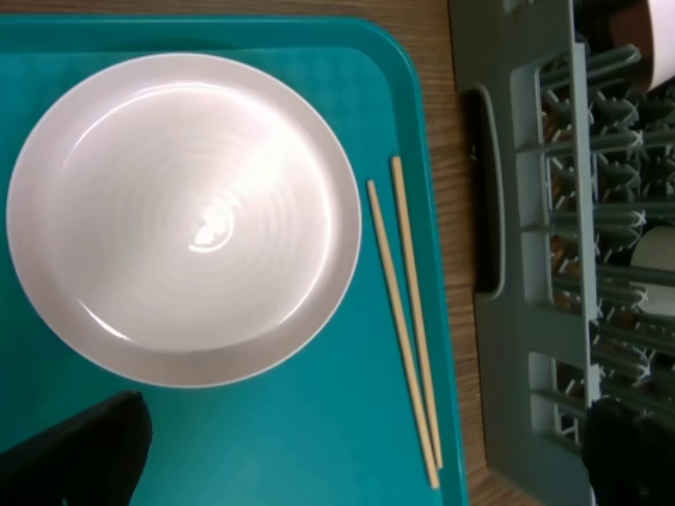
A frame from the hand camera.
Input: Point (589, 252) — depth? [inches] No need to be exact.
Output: Roughly 10 inches from the viewpoint.
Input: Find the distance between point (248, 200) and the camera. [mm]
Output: It's 282 millimetres away.
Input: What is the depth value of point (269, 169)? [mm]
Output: Approximately 284 millimetres.
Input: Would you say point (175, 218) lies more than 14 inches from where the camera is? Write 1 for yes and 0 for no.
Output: 0
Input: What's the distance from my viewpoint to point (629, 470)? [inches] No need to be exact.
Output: 3 inches.
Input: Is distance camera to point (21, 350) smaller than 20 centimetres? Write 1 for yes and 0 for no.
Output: 0
